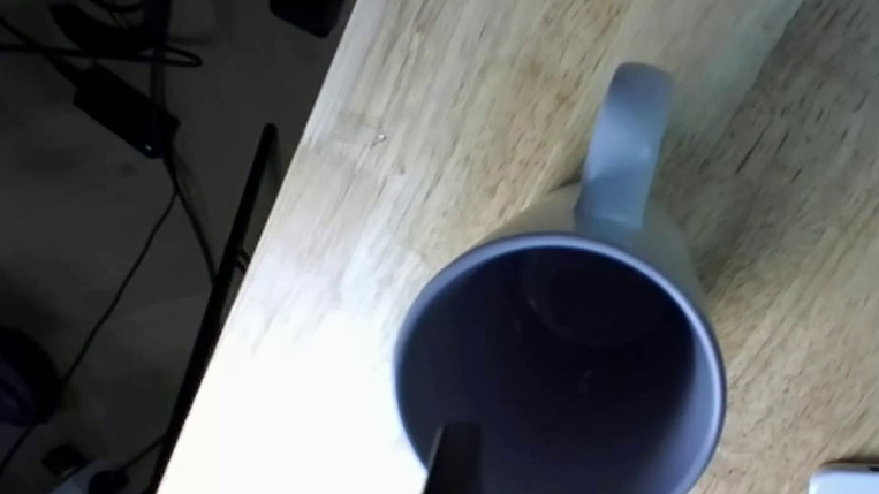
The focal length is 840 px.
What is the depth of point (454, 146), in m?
0.321
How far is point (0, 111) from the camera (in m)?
1.091
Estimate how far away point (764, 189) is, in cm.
31.0
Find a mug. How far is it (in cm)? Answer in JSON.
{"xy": [562, 397], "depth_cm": 29.7}
